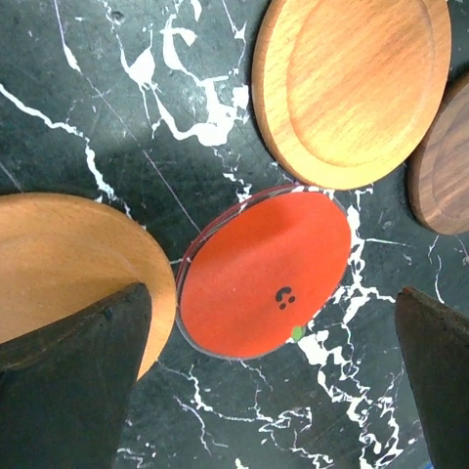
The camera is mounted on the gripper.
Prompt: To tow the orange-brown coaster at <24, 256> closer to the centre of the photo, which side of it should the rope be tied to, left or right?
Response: right

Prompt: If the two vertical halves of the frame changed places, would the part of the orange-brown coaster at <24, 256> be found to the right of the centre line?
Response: yes

